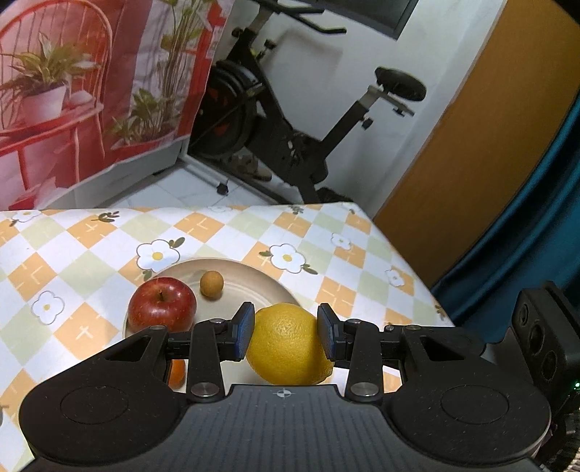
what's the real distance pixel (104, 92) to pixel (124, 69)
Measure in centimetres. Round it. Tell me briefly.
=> The actual distance between pixel (104, 92) and pixel (124, 69) is close to 9 cm.
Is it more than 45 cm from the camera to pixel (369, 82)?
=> yes
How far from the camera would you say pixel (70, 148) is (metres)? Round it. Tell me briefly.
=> The distance from the camera to pixel (70, 148) is 0.58 m.
